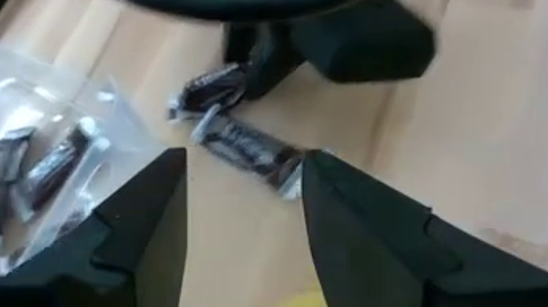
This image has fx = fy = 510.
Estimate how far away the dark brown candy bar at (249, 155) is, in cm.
30.1
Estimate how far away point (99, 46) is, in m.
0.40
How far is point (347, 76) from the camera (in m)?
0.21
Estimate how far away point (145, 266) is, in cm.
6.3
